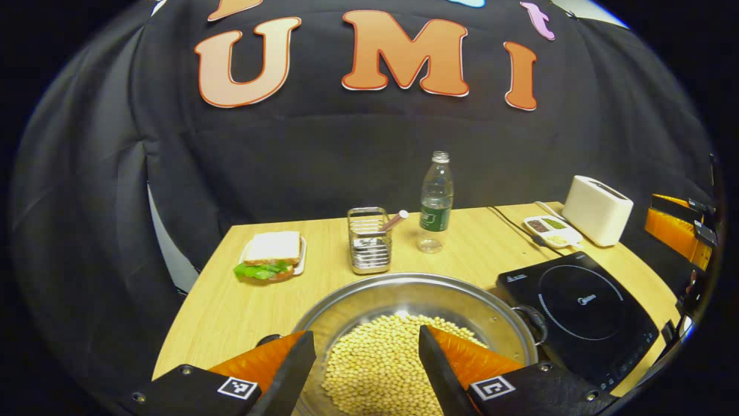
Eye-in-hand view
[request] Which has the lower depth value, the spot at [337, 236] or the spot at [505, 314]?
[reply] The spot at [505, 314]
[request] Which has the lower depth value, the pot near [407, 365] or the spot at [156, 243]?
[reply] The pot near [407, 365]
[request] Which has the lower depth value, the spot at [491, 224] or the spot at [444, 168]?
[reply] The spot at [444, 168]
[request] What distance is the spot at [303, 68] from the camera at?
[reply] 51.6 centimeters
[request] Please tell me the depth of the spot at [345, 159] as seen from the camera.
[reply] 64.8 centimeters
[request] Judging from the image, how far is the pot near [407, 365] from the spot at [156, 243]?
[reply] 77.2 centimeters
